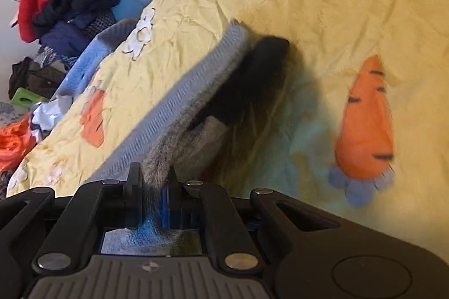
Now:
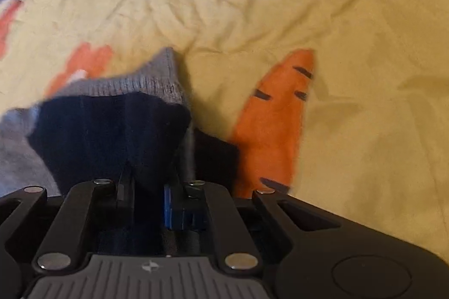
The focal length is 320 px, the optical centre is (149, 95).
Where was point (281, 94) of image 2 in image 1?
[367, 93]
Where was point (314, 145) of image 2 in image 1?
[401, 118]
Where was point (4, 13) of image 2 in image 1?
[88, 105]
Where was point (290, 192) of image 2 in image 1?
[396, 156]
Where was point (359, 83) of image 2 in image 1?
[415, 65]
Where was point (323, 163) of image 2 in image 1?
[410, 128]
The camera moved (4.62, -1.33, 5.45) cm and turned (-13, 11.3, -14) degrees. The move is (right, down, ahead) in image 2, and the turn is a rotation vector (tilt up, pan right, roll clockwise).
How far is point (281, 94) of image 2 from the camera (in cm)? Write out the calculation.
Match in image 1: (367, 93)
Lens distortion: too large to triangulate
Estimated depth ≈ 15.9 cm
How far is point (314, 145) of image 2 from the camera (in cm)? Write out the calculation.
Match in image 1: (401, 118)
Lens distortion: too large to triangulate
Estimated depth ≈ 13.6 cm
